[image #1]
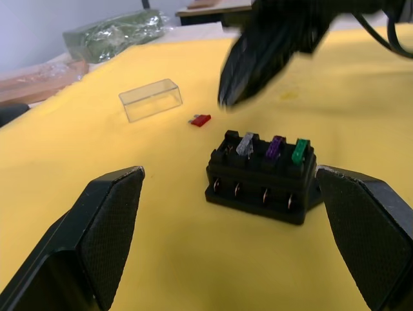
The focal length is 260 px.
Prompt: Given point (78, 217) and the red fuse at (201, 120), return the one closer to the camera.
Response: Point (78, 217) is closer to the camera.

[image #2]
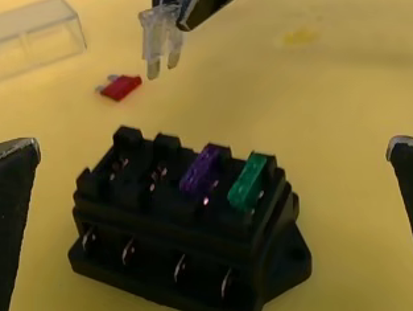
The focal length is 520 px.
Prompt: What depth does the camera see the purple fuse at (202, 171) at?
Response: Roughly 16 cm.

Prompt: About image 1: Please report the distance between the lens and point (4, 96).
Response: Close to 44 cm.

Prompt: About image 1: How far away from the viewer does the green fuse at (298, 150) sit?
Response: About 14 cm from the camera.

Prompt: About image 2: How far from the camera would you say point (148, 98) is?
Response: 25 cm.

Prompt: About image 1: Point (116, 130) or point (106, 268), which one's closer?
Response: I'd say point (106, 268).

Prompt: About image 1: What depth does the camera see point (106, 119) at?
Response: The camera is 31 cm from point (106, 119).

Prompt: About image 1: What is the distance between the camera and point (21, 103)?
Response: About 41 cm from the camera.

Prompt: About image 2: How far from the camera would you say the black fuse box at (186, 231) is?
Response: Around 15 cm.

